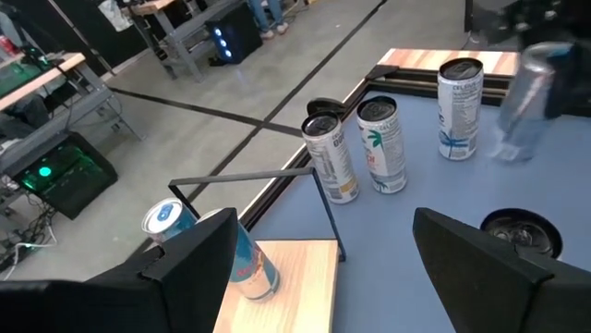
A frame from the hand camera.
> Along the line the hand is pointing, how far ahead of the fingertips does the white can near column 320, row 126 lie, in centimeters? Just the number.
32.0
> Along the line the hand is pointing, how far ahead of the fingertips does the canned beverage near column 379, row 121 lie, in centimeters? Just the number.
28.9
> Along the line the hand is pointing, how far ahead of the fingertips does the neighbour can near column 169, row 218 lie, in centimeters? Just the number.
20.8
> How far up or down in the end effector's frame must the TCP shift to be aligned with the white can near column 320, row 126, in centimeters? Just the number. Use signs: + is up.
-3.1
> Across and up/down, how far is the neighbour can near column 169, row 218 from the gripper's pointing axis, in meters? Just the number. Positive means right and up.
-0.160, -0.116
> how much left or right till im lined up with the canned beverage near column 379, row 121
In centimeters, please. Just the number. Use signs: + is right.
9.3
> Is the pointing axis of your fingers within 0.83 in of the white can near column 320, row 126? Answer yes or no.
No.
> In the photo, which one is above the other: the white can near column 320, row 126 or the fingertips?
The white can near column 320, row 126.
